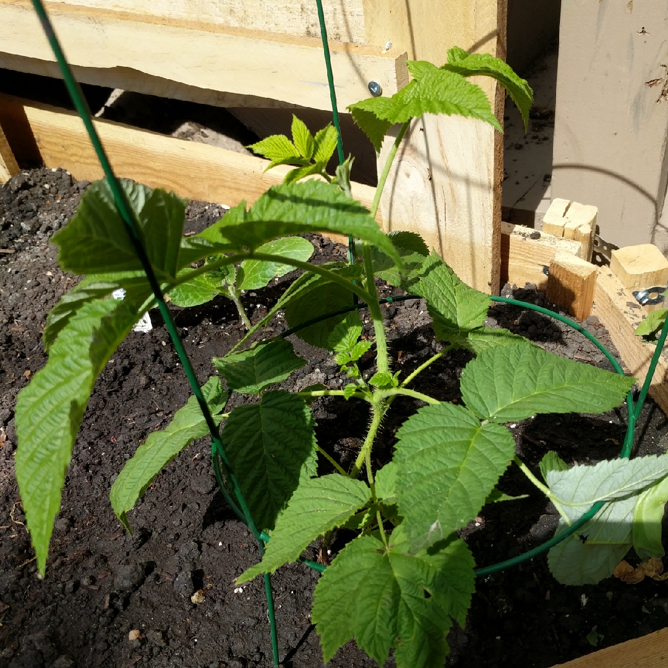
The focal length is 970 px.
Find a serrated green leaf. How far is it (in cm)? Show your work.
Location: (61, 409)
Edges: (38, 566), (99, 301)
Size in pixels = √((99 − 38)² + (566 − 301)²) = 272 px
Actual size ≈ 13.2 cm
Depth = focal length × actual size / size in pixels = 970 × 13.2 / 272 = 47.1 cm
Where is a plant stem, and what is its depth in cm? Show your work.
Location: (376, 312)
Edges: (365, 242), (384, 370)
Size in pixels = √((384 − 365)² + (370 − 242)²) = 129 px
Actual size ≈ 8.1 cm
Depth = focal length × actual size / size in pixels = 970 × 8.1 / 129 = 60.9 cm
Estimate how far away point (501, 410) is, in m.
0.566
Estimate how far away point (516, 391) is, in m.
0.575
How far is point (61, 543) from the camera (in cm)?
79.0
